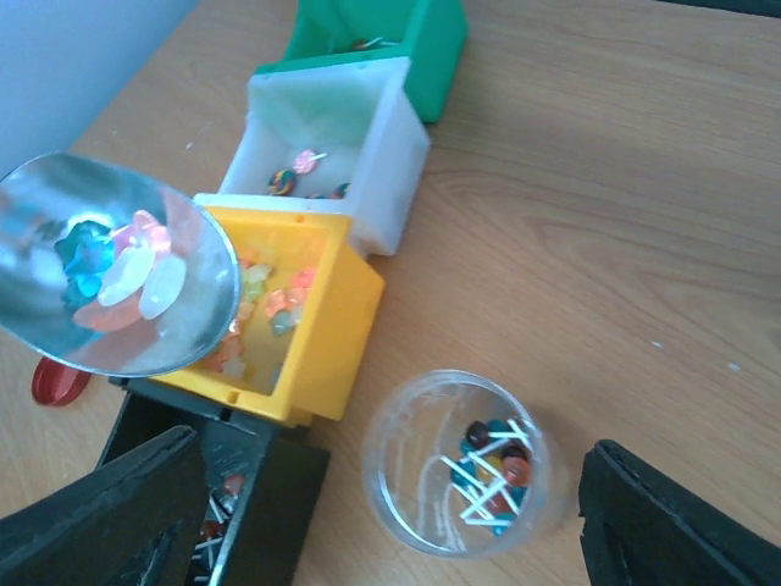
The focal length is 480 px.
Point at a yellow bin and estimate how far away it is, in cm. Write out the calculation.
Pixel: (321, 354)
Opposite edges: (244, 410), (306, 213)
Span in the image = √((306 − 244)² + (410 − 213)²) = 207 px
Actual span ≈ 11.9 cm
Depth = focal length × actual span / span in the image = 480 × 11.9 / 207 = 27.6 cm
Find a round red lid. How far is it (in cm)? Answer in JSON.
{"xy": [57, 383], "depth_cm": 44.9}
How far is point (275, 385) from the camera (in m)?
0.340
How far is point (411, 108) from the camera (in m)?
0.337
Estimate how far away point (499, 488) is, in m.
0.239
